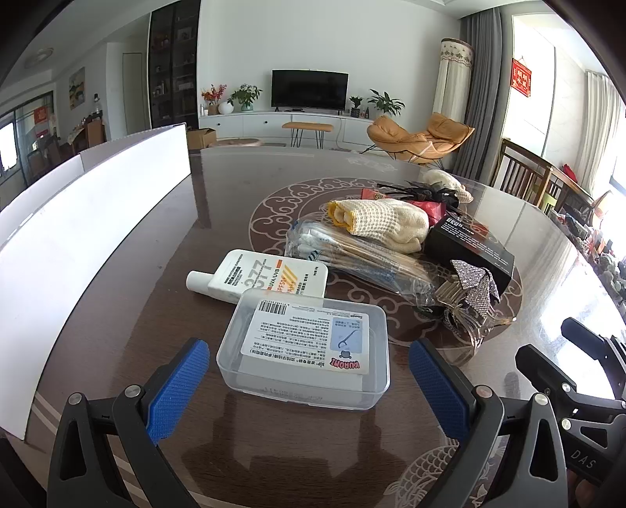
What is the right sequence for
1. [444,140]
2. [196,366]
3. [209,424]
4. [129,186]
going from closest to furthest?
[196,366]
[209,424]
[129,186]
[444,140]

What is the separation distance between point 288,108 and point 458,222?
9.626 feet

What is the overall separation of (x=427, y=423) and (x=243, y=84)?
3.296m

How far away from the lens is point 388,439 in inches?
4.40

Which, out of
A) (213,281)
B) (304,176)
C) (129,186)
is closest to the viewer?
(213,281)

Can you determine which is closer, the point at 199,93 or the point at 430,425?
the point at 430,425

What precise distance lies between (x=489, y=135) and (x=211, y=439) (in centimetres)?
290.4

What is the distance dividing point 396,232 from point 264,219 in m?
0.151

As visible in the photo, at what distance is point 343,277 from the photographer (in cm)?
21.4

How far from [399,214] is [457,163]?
109.76 inches

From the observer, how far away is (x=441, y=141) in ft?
5.352

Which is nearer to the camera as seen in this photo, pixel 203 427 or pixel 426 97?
pixel 203 427

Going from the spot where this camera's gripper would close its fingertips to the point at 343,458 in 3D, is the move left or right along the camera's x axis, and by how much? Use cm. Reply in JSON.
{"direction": "right", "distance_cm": 2.1}

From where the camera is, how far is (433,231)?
22.8 centimetres

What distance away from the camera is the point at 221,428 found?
0.112 m

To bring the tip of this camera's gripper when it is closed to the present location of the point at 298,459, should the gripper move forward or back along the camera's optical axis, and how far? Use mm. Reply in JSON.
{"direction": "back", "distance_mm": 27}

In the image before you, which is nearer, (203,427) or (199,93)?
(203,427)

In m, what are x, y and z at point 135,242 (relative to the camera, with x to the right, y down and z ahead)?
(-0.206, -0.036, 0.236)

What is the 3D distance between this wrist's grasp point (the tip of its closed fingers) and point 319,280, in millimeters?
60

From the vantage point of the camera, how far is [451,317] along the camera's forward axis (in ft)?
0.578

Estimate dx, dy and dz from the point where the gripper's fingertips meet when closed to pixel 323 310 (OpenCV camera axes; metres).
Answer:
(0.010, -0.012, 0.010)

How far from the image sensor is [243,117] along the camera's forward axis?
2375mm

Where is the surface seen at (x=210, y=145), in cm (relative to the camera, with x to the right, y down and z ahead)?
(-111.2, -146.0, 235.5)

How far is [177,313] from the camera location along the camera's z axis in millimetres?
171

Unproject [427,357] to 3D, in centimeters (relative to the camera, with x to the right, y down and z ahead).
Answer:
(5.0, 3.6, 8.8)

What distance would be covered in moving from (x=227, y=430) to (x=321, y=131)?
2.669 meters

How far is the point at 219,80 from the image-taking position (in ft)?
7.114
